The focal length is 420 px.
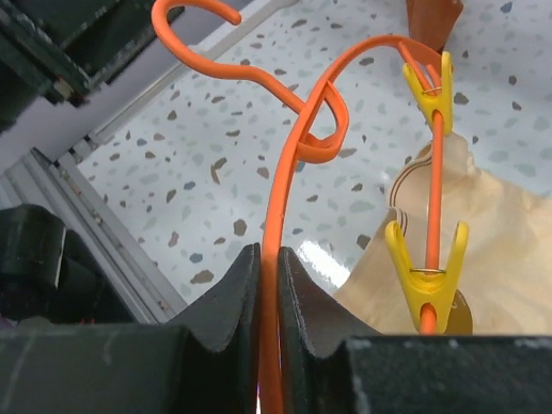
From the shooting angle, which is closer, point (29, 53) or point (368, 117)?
point (29, 53)

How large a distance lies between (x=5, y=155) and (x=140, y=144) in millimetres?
211

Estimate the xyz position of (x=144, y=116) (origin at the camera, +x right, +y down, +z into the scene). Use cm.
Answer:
(-18.9, -13.0, 60.2)

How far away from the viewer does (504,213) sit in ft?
1.226

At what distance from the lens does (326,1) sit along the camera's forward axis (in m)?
0.621

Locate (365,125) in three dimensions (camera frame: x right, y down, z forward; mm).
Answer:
(103, -94, 483)

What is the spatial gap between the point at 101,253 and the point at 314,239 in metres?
0.256

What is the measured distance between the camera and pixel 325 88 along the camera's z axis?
8.09 inches

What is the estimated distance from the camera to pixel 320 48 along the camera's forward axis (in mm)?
571

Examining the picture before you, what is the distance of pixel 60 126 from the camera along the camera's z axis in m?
0.631

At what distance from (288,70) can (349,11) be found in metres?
0.133

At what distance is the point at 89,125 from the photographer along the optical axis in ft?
2.151

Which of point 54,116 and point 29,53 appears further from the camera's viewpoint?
point 54,116

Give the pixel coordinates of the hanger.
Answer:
(292, 157)

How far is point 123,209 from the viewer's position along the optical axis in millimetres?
522

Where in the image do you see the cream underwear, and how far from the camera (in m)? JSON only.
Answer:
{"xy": [532, 253], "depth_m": 0.360}

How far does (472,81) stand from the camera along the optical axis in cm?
47.3

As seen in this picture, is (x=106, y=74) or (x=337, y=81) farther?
(x=337, y=81)

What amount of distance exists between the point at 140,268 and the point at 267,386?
38.5 centimetres
